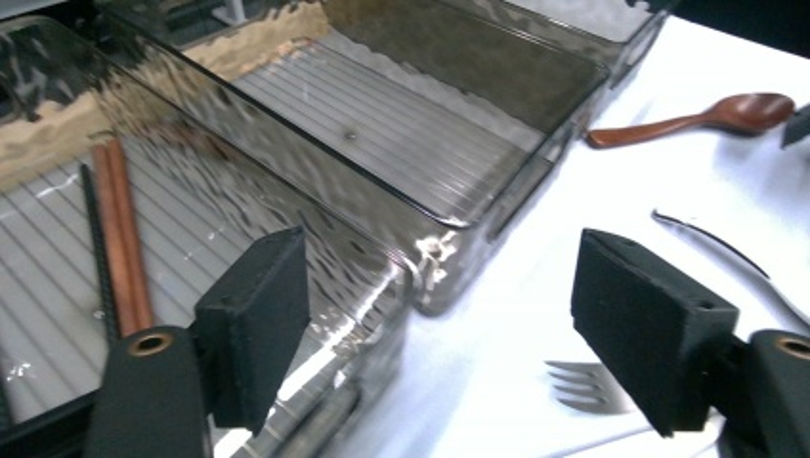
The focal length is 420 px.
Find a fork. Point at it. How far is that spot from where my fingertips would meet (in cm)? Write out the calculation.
Where the fingertips would meet: at (440, 256), depth ≈ 11.4 cm
Fork: at (591, 394), depth ≈ 19.1 cm
Forward = object depth - fingertip depth = 19.1 - 11.4 = 7.7 cm
Right of the fingertips ≈ 7.7 cm
Down from the fingertips ≈ 6.9 cm
Straight-line distance = √(forward² + right² + down²) = √(7.7² + 7.7² + 6.9²) = 12.9 cm
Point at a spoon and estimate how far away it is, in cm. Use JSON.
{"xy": [746, 113], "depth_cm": 32.2}
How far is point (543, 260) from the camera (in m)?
0.240
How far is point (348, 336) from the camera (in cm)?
20.0
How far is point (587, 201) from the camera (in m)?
0.272
